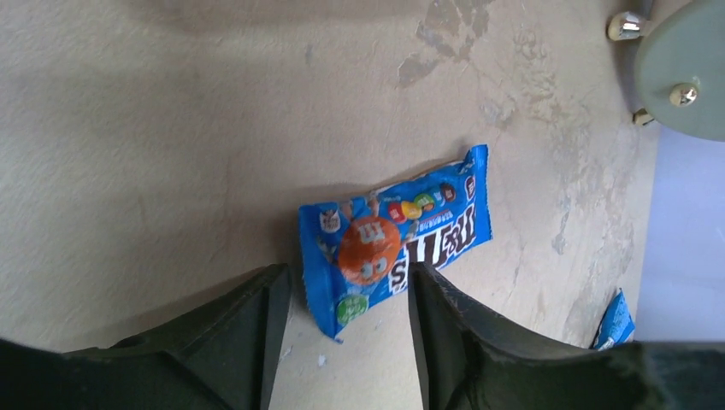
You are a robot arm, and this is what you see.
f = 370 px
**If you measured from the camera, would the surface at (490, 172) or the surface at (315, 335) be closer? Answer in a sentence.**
In this photo, of the surface at (490, 172) and the surface at (315, 335), the one closer to the camera is the surface at (315, 335).

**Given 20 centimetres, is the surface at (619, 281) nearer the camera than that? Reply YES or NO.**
NO

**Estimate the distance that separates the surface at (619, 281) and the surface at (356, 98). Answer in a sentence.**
As the crow flies, the surface at (619, 281) to the surface at (356, 98) is 51.4 centimetres.

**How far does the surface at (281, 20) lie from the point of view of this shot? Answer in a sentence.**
The range from the camera to the surface at (281, 20) is 13.9 centimetres.

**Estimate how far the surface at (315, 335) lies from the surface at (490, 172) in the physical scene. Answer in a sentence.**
The straight-line distance between the surface at (490, 172) and the surface at (315, 335) is 15.8 centimetres.

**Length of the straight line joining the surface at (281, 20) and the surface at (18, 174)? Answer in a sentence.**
The surface at (281, 20) and the surface at (18, 174) sit about 9.6 centimetres from each other.

